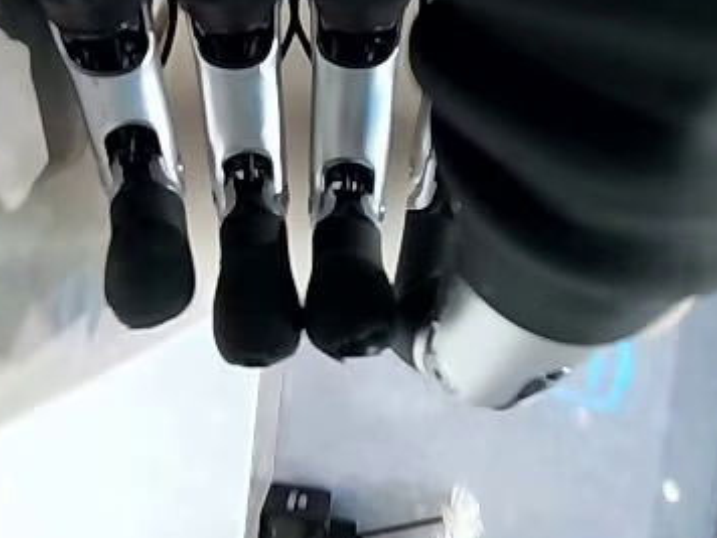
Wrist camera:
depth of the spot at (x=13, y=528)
152mm.

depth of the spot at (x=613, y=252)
71mm.

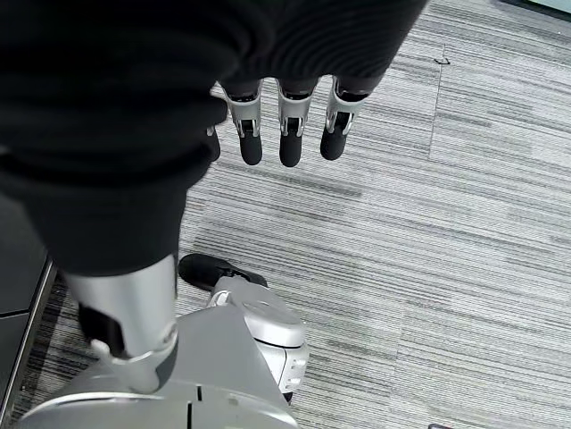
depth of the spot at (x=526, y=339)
557mm.

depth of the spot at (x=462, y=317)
565mm.

